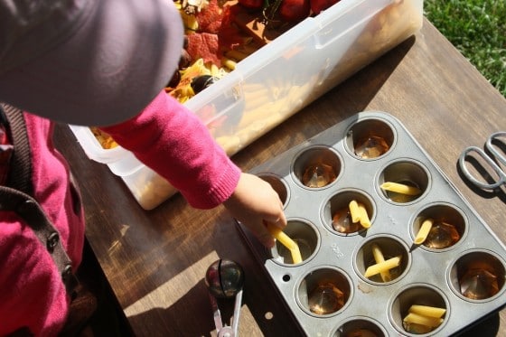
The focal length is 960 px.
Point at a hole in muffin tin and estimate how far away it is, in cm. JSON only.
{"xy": [417, 299], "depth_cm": 110.8}
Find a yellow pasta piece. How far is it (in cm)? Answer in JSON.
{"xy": [382, 266], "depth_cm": 111.4}
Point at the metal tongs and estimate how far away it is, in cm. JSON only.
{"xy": [225, 288], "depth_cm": 112.7}
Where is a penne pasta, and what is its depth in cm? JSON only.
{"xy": [285, 242], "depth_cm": 112.7}
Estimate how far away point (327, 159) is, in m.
1.204
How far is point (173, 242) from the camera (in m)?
1.198
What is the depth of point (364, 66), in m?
1.286
